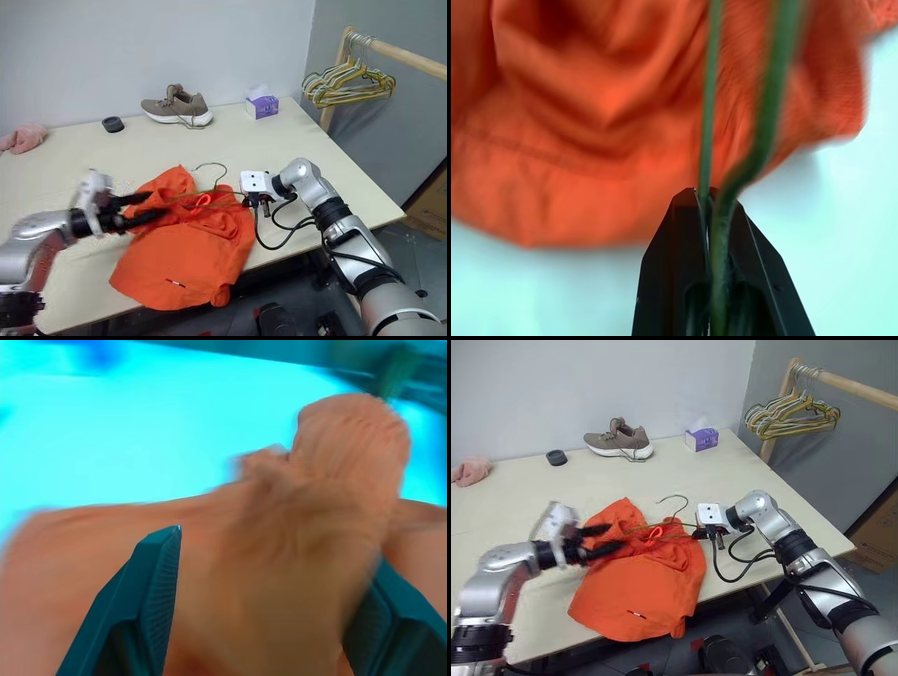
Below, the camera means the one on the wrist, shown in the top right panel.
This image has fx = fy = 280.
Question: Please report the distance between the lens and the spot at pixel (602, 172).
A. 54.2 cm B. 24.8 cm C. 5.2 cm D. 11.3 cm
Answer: D

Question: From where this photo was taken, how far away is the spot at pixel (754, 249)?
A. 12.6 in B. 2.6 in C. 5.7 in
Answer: B

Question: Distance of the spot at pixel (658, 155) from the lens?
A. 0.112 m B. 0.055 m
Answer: A

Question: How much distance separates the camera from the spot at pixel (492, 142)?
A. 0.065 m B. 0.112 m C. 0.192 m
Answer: B

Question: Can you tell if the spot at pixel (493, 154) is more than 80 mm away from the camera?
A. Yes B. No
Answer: A

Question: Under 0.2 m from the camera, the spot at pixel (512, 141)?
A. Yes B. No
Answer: A

